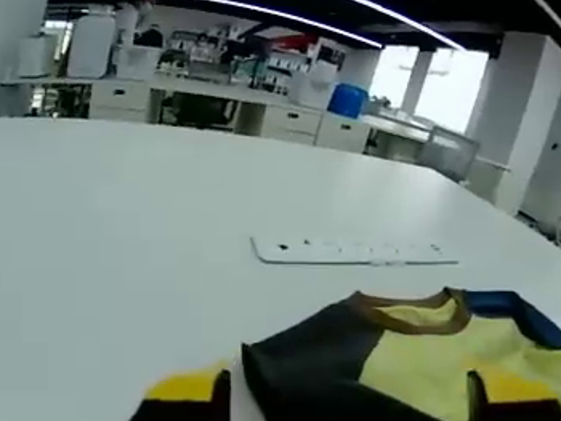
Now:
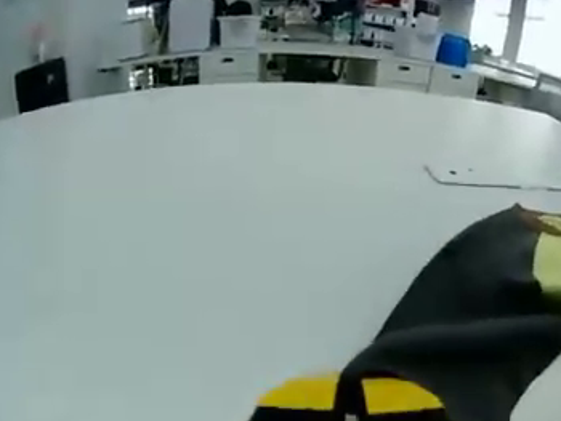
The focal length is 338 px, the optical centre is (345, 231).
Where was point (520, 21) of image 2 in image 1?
[422, 75]
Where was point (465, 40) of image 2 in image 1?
[362, 91]
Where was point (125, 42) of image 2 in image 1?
[29, 58]
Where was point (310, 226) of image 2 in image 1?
[86, 317]
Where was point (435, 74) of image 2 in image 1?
[324, 123]
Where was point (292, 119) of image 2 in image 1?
[132, 169]
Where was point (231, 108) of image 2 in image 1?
[81, 150]
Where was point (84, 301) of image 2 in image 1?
out of view
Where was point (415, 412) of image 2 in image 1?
on the gripper
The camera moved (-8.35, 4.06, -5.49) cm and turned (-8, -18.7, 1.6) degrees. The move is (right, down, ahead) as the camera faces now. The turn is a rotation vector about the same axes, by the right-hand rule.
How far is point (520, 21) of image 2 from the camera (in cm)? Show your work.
Same point in image 1: (422, 75)
Lens distortion: too large to triangulate
Estimated depth ≈ 504.5 cm
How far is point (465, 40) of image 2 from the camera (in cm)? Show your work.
Same point in image 1: (362, 91)
Lens distortion: too large to triangulate
Estimated depth ≈ 222.1 cm
